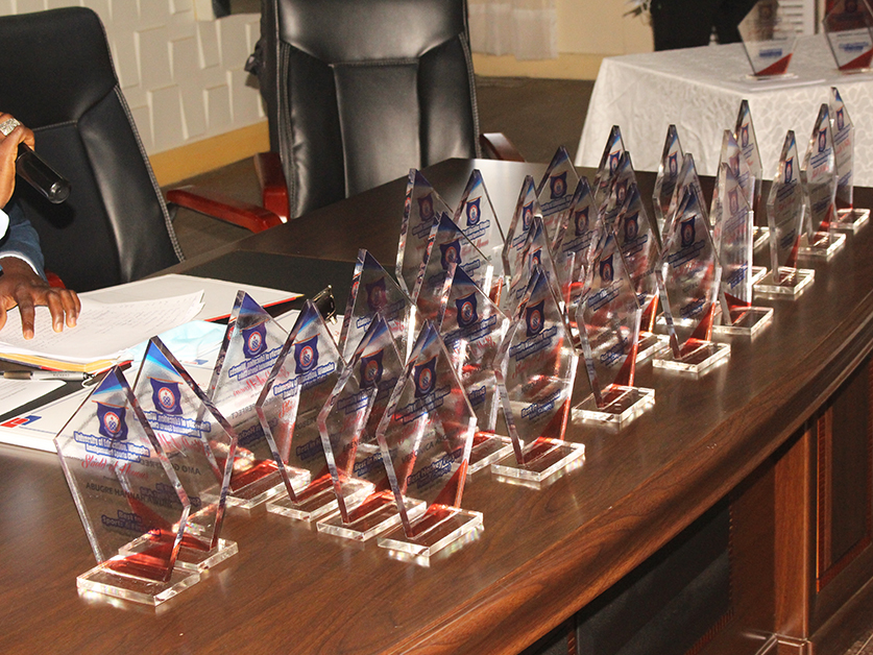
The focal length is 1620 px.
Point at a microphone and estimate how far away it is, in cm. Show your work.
Position in the image: (41, 175)
Opposite edges: (18, 151), (65, 199)
Size in the image = sqrt((65 - 18)^2 + (199 - 151)^2) = 67 px
Physical size: about 10.2 cm
Distance = focal length * physical size / size in the image = 1620 * 10.2 / 67 = 246.6 cm
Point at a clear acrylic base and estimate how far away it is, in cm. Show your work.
Position in the image: (135, 584)
Opposite edges: (76, 583), (196, 583)
Size in the image = 196 - 76 = 120 px
Physical size: about 13.2 cm
Distance = focal length * physical size / size in the image = 1620 * 13.2 / 120 = 178.2 cm
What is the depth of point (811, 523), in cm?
276.9
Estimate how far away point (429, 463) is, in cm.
184.8
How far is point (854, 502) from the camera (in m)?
2.962
